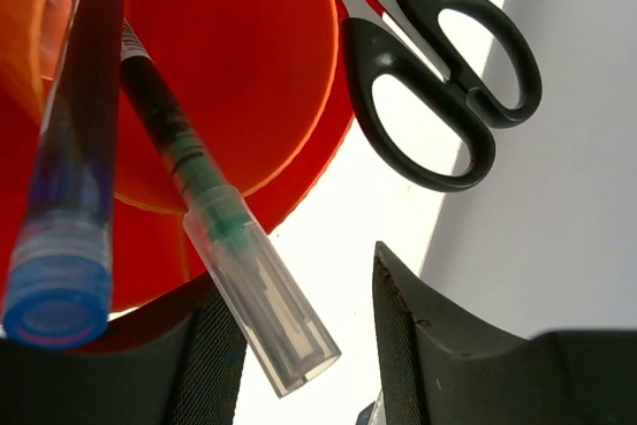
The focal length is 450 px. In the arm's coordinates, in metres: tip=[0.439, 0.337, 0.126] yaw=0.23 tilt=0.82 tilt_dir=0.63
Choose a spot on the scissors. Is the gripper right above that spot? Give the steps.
Scissors: pixel (415, 1)
Spot straight below the gripper: (283, 228)
Gap right in the picture ≈ 0.041 m
Gap up in the picture ≈ 0.071 m
Picture right, in the arm's axes = (cos(yaw), sin(yaw)) = (cos(0.23), sin(0.23)) = (0.974, 0.228)
Picture up, in the arm's axes = (-sin(yaw), cos(yaw)) = (-0.228, 0.974)
Move = gap right * picture right + gap up * picture up = 0.041 * (0.974, 0.228) + 0.071 * (-0.228, 0.974) = (0.024, 0.079) m
Target = tip + move = (0.439, 0.337) + (0.024, 0.079) = (0.463, 0.416) m
Distance to move = sqrt(0.024^2 + 0.079^2) = 0.083 m
Lined up (within 0.02 m)? 0.083 >= 0.02, so no
